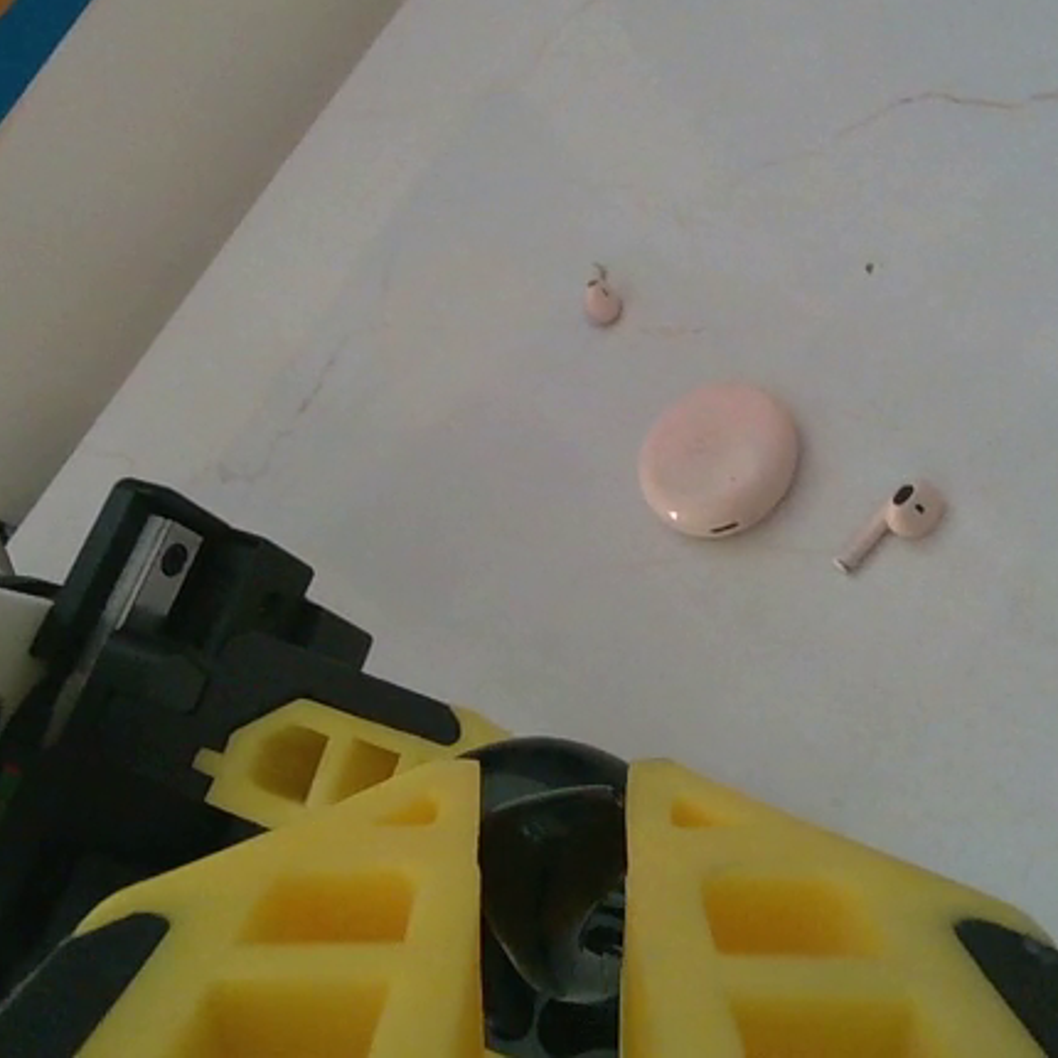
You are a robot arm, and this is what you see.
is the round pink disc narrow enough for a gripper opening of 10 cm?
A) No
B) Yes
B)
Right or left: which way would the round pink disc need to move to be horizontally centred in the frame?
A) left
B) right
A)
